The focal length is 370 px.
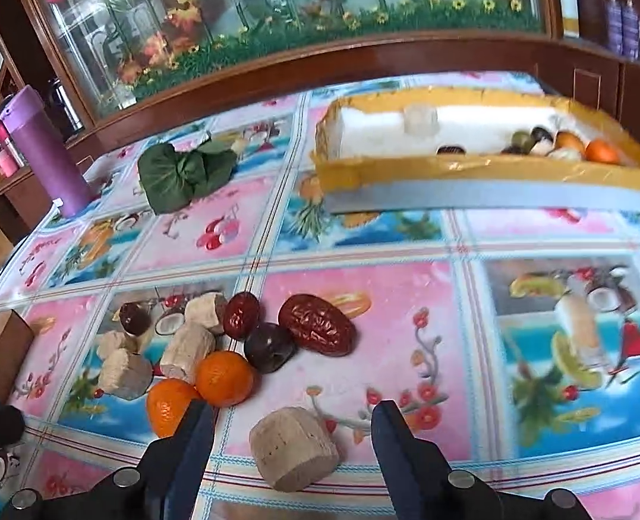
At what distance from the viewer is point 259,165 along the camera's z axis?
15.66 inches

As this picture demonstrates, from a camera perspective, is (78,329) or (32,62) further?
(32,62)

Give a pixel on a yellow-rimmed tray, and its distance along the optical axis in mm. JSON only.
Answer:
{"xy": [486, 172], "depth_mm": 235}

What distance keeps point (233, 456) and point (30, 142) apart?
52.3 cm

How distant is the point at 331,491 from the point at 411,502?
86 mm

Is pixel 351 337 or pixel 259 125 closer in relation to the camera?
pixel 351 337

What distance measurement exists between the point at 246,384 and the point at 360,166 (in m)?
0.163

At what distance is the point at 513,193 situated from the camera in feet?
0.803

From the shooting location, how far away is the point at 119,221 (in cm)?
40.0

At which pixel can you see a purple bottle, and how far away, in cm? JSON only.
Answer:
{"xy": [43, 157], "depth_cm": 41.2}

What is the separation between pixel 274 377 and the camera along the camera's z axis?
0.636 feet

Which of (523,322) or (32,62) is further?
(32,62)

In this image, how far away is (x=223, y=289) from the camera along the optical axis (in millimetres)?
255

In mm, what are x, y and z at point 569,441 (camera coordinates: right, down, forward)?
(122, 80, 128)

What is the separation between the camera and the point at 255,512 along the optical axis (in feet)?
0.451

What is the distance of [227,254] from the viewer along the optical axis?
286mm

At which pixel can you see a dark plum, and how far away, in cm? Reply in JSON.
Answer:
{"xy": [267, 347], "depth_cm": 18.8}

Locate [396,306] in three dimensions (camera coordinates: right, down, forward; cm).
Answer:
(4.5, 2.7, 21.2)

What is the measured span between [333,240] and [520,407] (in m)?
0.171

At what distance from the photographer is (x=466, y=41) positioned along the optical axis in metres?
0.977
